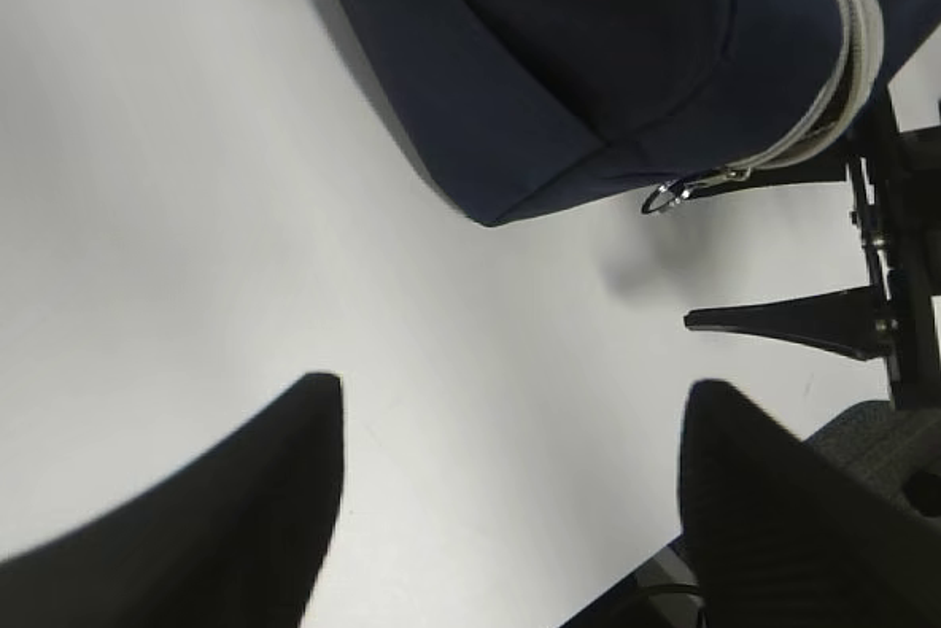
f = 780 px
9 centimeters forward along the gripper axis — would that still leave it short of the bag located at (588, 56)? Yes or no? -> yes
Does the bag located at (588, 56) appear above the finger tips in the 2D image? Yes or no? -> yes
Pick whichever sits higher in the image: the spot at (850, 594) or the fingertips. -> the fingertips
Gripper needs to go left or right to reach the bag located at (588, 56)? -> right
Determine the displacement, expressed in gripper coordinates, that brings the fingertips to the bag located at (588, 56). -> 1.9 centimeters right, 5.3 centimeters up, 12.6 centimeters forward
